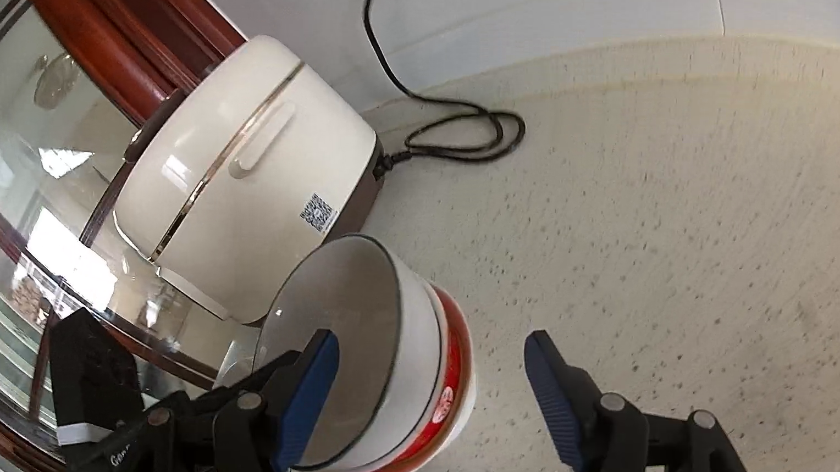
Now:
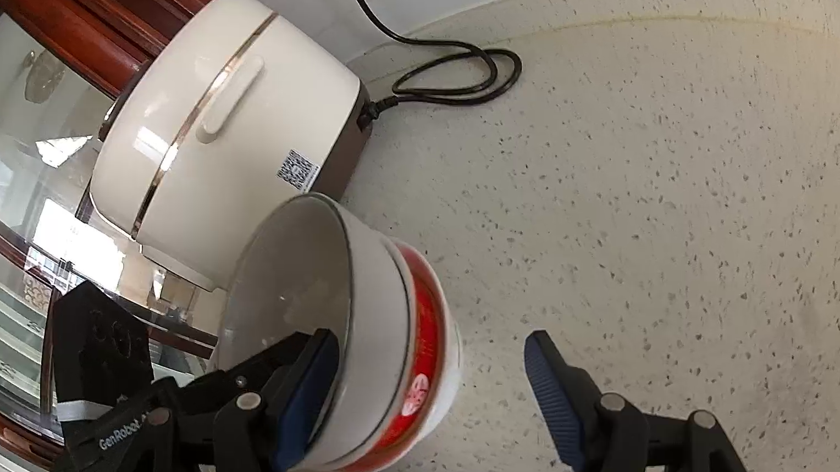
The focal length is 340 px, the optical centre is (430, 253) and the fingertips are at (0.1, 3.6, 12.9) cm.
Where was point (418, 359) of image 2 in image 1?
[447, 375]
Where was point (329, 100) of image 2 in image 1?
[349, 150]
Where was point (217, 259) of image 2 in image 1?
[235, 290]
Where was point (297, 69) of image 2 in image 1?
[323, 118]
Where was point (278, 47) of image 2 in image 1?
[307, 95]
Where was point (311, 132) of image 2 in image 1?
[333, 179]
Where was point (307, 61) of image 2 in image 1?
[331, 111]
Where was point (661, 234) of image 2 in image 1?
[645, 274]
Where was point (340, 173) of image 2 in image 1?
[356, 219]
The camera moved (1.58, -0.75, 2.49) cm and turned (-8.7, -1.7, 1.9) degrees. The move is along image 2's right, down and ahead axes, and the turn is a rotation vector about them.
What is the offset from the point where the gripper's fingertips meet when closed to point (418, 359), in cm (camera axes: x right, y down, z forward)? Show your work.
Match in image 1: (447, 375)
Lens distortion: small
With the camera's turn undone = (447, 375) rotated by (8.7, 1.7, -1.9) degrees = (459, 319)
Parallax in x = 459 - 418 = 41 px
Pixels from centre = 459 - 430 = 29 px
Depth = (focal length * move right - pixels from centre * move ahead) / parallax = (340 * 1.58 - 29 * 2.49) / 41 = (537.2 - 72.21) / 41 = 464.99 / 41 = 11.3 cm
Right of the camera ≈ -0.4 cm
Down from the camera ≈ 3.7 cm
From the fingertips = (right, down, depth) - fingertips = (-0.4, 3.7, 11.3) - (0.1, 3.6, 12.9) = (-0.5, 0.1, -1.6) cm
Is that point where the fingertips would close? yes
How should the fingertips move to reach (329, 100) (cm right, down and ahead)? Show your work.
Match in image 1: (349, 150)
Lens distortion: too large to triangulate
Estimated depth ≈ 26.3 cm
Right of the camera ≈ -8.7 cm
Down from the camera ≈ -13.1 cm
From the fingertips = (right, down, depth) - fingertips = (-8.7, -13.1, 26.3) - (0.1, 3.6, 12.9) = (-8.8, -16.7, 13.4) cm
Is that point where the fingertips would close? no
